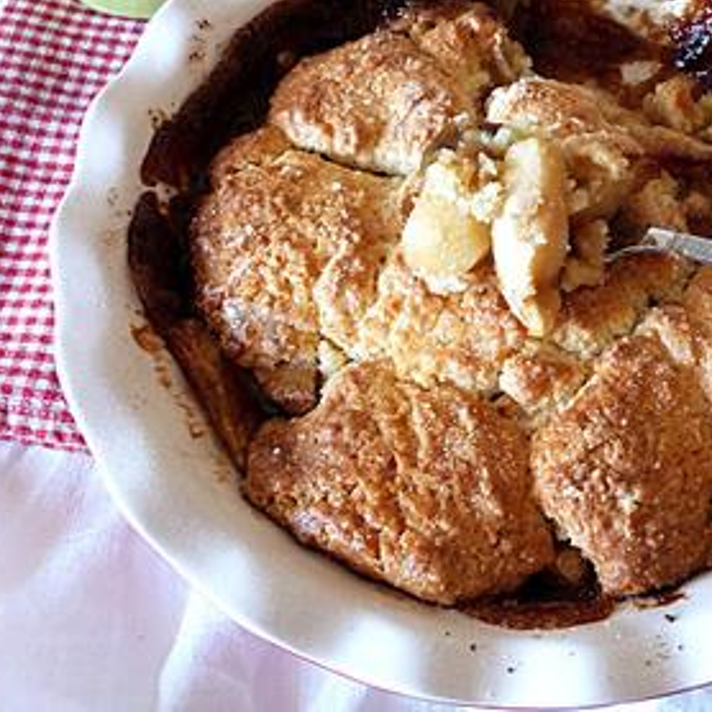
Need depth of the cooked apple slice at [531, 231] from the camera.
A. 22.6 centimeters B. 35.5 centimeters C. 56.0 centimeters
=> C.
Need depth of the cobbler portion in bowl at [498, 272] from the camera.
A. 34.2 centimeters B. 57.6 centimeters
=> B.
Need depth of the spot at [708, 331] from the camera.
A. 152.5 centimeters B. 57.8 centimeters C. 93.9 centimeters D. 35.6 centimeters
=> B.
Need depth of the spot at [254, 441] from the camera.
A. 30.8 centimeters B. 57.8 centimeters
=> B.
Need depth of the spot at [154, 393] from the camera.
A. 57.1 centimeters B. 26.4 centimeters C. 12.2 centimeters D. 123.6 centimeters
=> A.
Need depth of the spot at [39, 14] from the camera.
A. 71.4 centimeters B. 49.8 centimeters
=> A.
